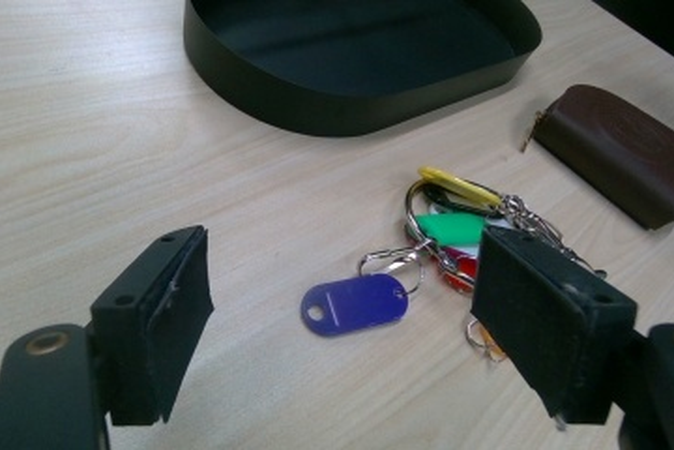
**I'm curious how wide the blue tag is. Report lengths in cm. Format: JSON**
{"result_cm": 2.0}

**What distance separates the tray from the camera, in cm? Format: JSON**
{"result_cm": 26.4}

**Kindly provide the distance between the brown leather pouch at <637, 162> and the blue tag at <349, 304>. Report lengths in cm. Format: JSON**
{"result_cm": 22.1}

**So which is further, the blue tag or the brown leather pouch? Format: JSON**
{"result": "brown leather pouch"}

